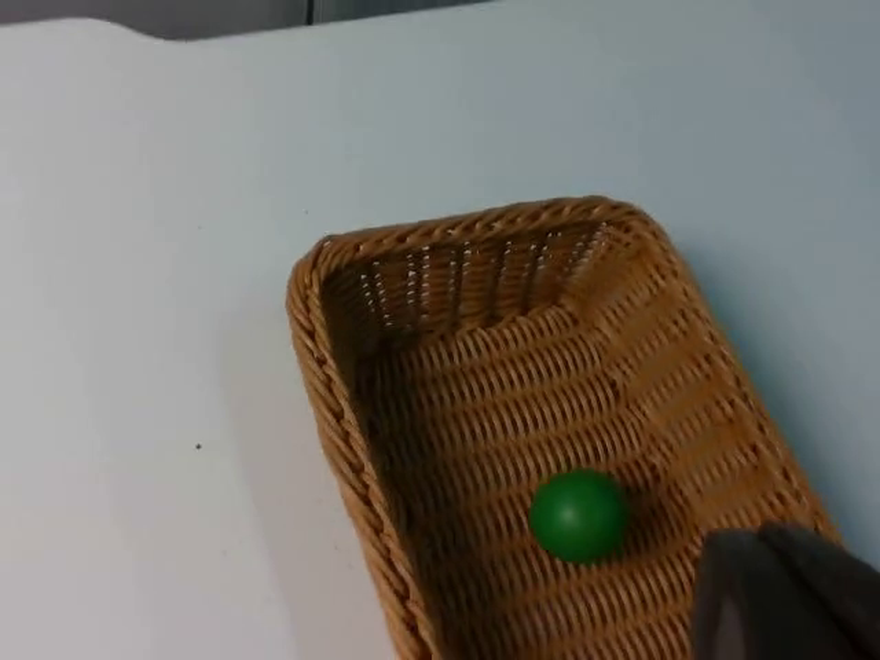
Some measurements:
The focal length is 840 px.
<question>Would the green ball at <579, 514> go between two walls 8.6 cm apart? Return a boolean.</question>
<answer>true</answer>
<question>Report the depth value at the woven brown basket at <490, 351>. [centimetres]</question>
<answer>Maybe 44.3 cm.</answer>
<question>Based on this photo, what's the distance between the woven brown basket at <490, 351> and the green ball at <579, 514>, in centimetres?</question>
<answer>~10.9 cm</answer>
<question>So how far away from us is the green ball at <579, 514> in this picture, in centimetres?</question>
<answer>Close to 36.8 cm.</answer>
